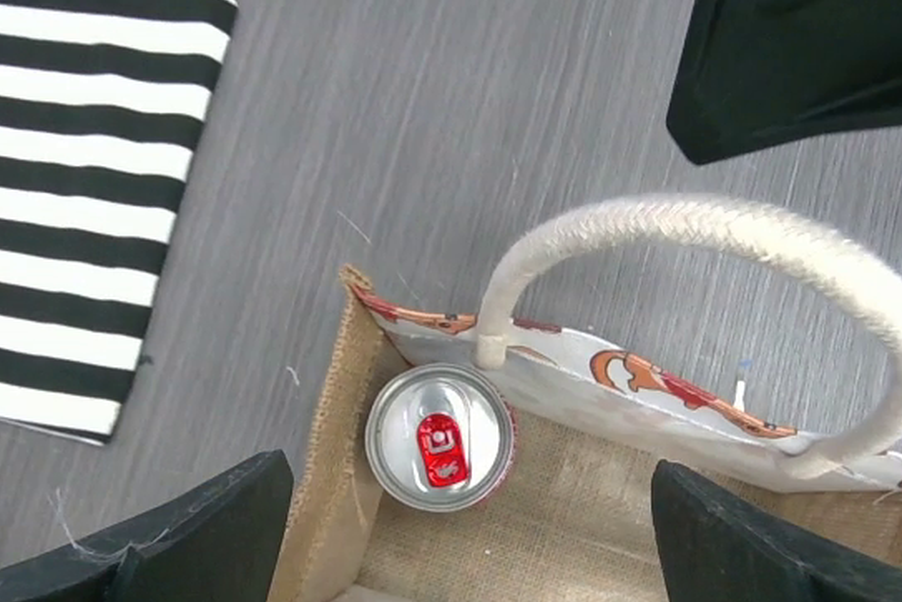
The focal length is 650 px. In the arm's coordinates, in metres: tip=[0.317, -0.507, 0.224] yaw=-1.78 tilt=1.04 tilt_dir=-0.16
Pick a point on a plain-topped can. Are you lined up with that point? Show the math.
Plain-topped can: pixel (439, 434)
Where the gripper would land if lowered straight down: (487, 478)
Offset right in the picture ≈ -0.016 m
Offset up in the picture ≈ 0.014 m
Picture right, in the arm's axes = (cos(yaw), sin(yaw)) = (cos(-1.78), sin(-1.78)) = (-0.208, -0.978)
Picture up, in the arm's axes = (-sin(yaw), cos(yaw)) = (0.978, -0.208)
Move = offset right · picture right + offset up · picture up = -0.016 · (-0.208, -0.978) + 0.014 · (0.978, -0.208) = (0.017, 0.013) m
Target = tip + move = (0.317, -0.507) + (0.017, 0.013) = (0.334, -0.494) m
Length of the move = √(0.017² + 0.013²) = 0.021 m
Lined up (within 0.02 m)? 0.021 ≥ 0.02, so no
